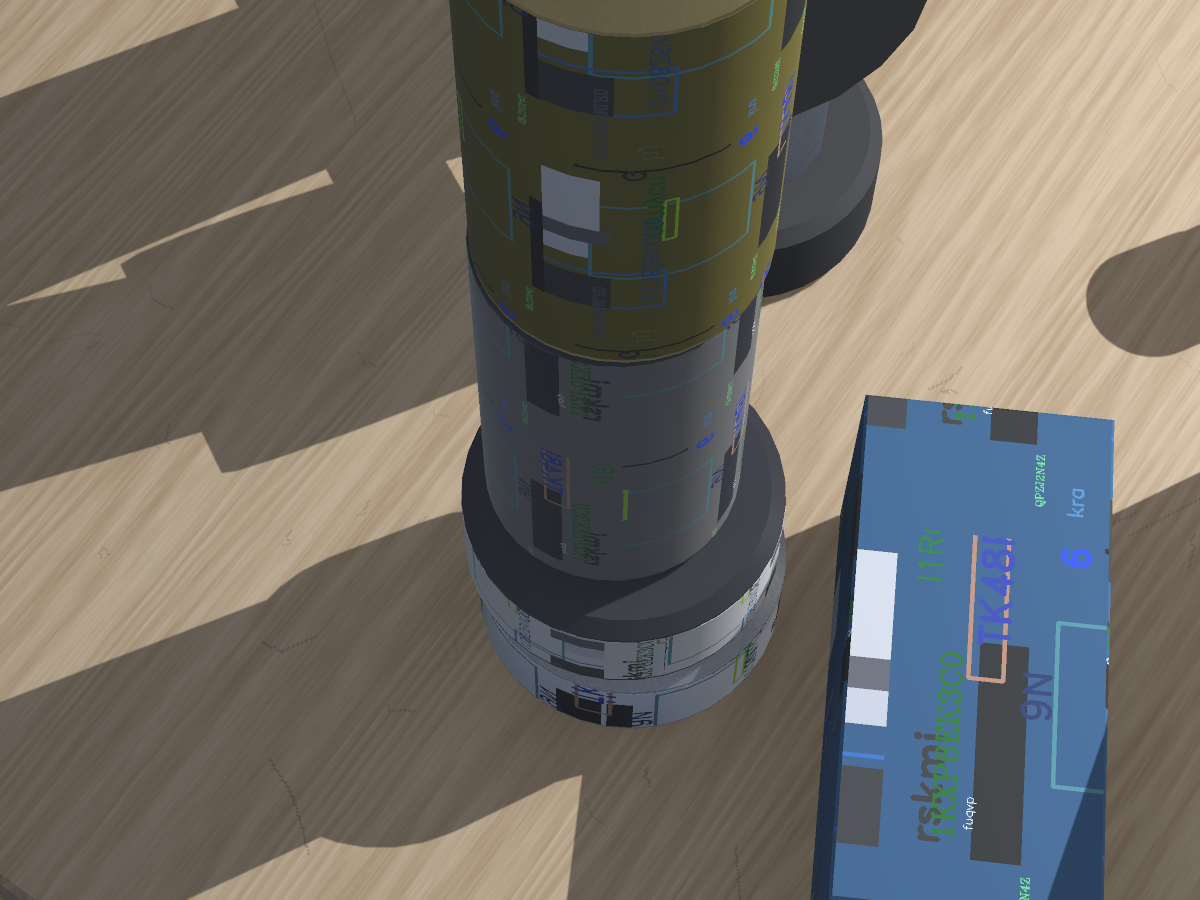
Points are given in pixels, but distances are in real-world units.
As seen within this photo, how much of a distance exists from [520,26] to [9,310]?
1.198 ft

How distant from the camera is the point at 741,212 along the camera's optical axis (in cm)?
48.2

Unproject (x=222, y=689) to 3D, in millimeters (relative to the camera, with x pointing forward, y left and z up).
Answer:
(694, 106, -67)

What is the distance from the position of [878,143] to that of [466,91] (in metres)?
0.296

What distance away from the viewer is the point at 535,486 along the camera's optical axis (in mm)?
592

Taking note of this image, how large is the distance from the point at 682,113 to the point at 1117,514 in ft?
1.054

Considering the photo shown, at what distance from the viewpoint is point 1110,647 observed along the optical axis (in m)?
0.701

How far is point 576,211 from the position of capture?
468 millimetres

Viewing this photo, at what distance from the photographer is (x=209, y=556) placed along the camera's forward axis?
0.712 m

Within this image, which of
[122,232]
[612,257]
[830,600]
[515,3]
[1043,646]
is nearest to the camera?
[515,3]

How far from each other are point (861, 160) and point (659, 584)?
0.168m

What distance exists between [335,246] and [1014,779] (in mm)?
278

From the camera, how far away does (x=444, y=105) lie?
0.783 meters

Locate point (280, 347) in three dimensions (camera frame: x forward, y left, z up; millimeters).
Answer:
(743, 96, 31)

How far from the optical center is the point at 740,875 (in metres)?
0.670

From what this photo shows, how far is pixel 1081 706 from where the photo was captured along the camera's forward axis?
2.012 feet

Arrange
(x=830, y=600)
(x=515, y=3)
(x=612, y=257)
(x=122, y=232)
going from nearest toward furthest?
(x=515, y=3) → (x=612, y=257) → (x=830, y=600) → (x=122, y=232)

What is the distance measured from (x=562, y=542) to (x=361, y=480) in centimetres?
12.7

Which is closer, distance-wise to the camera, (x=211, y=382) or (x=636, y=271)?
(x=636, y=271)

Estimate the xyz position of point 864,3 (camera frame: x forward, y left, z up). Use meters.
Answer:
(0.643, -0.069, 0.116)

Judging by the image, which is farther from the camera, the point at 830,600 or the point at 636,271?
the point at 830,600

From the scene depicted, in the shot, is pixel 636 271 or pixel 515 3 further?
pixel 636 271

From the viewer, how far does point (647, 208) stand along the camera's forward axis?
46.5 cm
